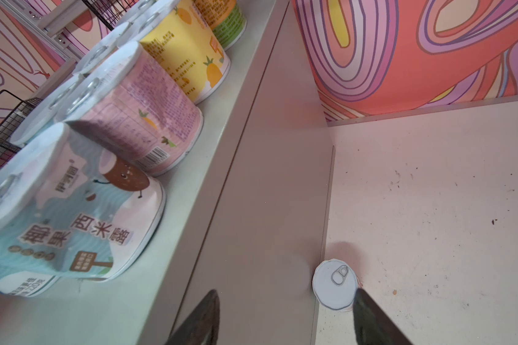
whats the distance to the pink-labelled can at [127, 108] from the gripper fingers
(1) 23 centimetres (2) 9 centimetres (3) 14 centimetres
3

